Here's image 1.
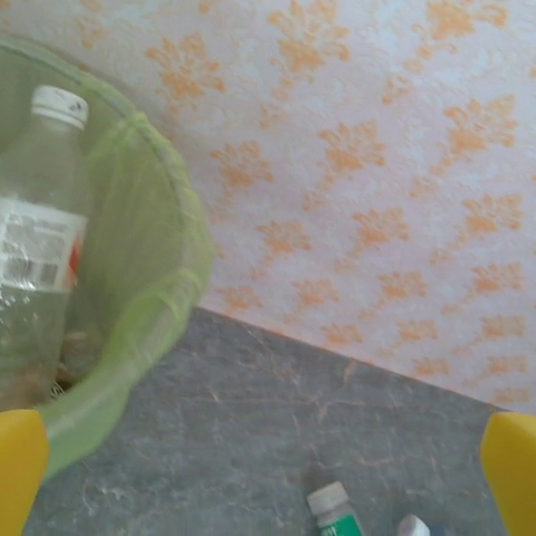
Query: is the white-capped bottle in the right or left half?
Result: left
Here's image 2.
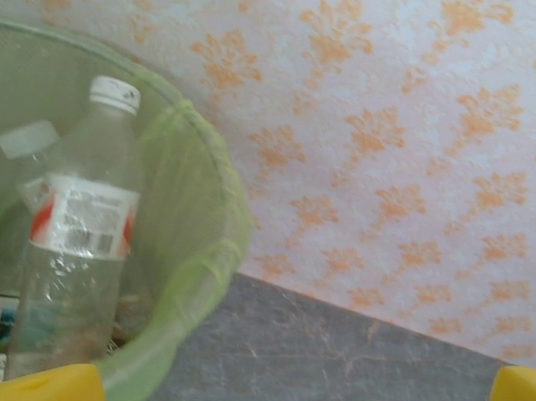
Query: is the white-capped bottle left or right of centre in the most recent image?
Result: left
